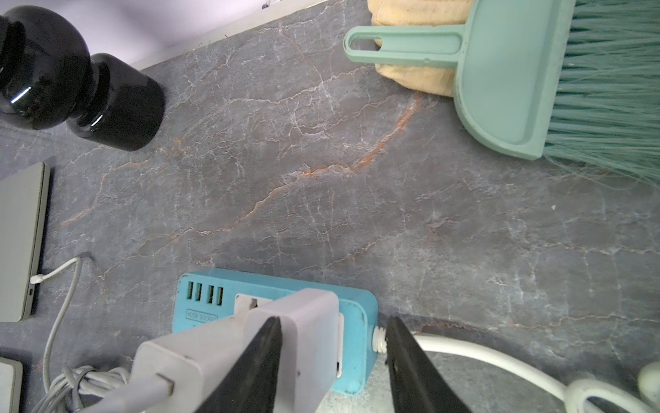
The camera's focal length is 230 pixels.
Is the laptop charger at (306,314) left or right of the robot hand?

Left, I think.

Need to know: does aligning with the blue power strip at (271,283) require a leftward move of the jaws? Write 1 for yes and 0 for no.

1

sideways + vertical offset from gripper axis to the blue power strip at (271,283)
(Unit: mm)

Move 44 mm to the left and 36 mm down.

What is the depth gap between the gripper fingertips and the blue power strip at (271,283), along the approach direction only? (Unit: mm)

I'd say 63 mm.

